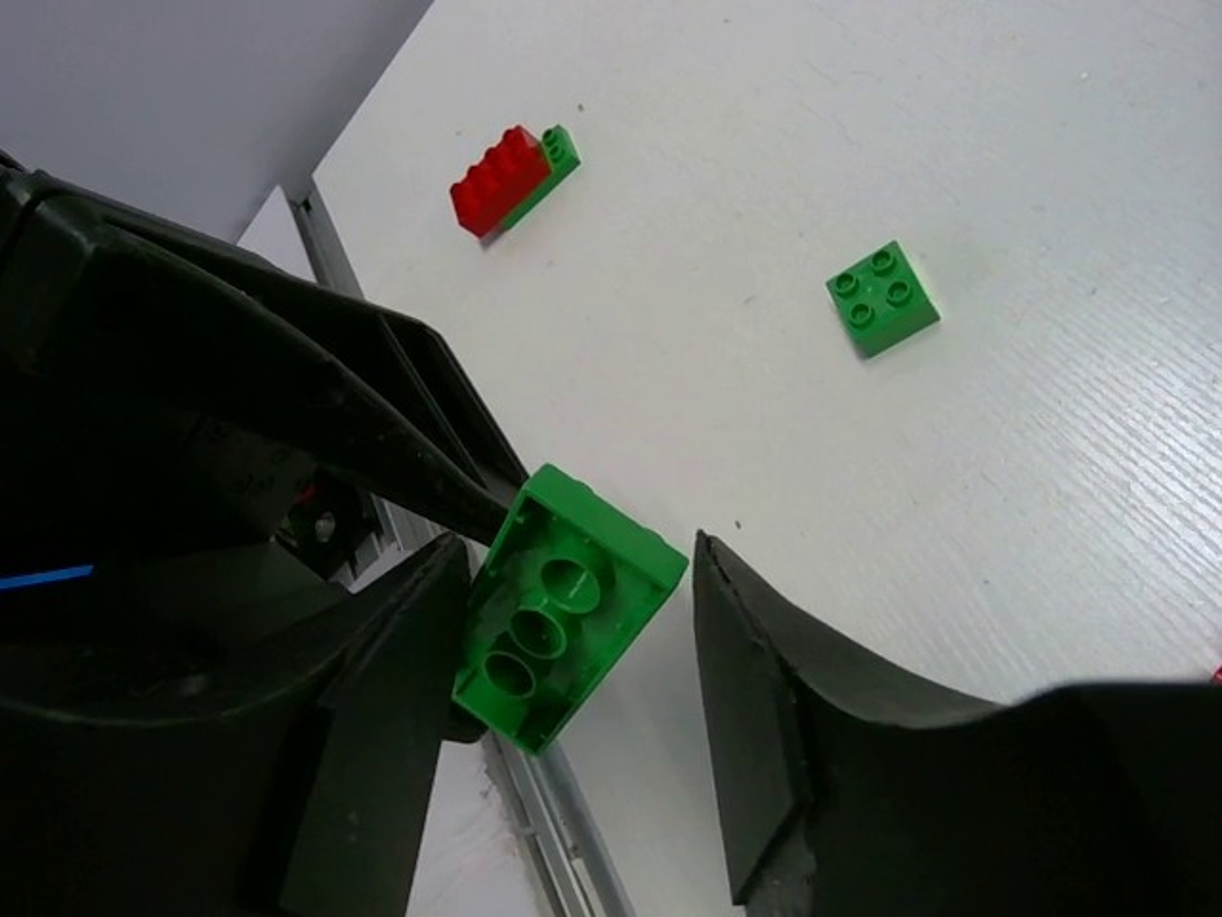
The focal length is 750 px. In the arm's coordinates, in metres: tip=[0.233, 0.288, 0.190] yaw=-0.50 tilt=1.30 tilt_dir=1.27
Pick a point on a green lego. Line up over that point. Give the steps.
Green lego: at (575, 577)
Spot straight below the gripper: (579, 552)
Error right in the picture ≈ 0.002 m
Error up in the picture ≈ -0.006 m
Picture right, in the arm's axes = (cos(yaw), sin(yaw)) = (cos(-0.50), sin(-0.50)) = (0.878, -0.479)
Picture up, in the arm's axes = (-sin(yaw), cos(yaw)) = (0.479, 0.878)
Move = error right × picture right + error up × picture up = 0.002 × (0.878, -0.479) + (-0.006) × (0.479, 0.878) = (-0.001, -0.006) m
Goal = tip + move = (0.233, 0.288) + (-0.001, -0.006) = (0.232, 0.282) m
Distance to move = √((-0.001)² + (-0.006)²) = 0.006 m
Lined up already (within 0.02 m)? 0.006 < 0.02, so yes
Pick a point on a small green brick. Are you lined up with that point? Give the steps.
Small green brick: at (558, 144)
Spot straight below the gripper: (579, 552)
Error right in the picture ≈ -0.144 m
Error up in the picture ≈ 0.302 m
Picture right, in the arm's axes = (cos(yaw), sin(yaw)) = (cos(-0.50), sin(-0.50)) = (0.878, -0.479)
Picture up, in the arm's axes = (-sin(yaw), cos(yaw)) = (0.479, 0.878)
Move = error right × picture right + error up × picture up = -0.144 × (0.878, -0.479) + 0.302 × (0.479, 0.878) = (0.018, 0.334) m
Goal = tip + move = (0.233, 0.288) + (0.018, 0.334) = (0.251, 0.622) m
Distance to move = √(0.018² + 0.334²) = 0.334 m
Lined up (within 0.02 m)? 0.334 ≥ 0.02, so no
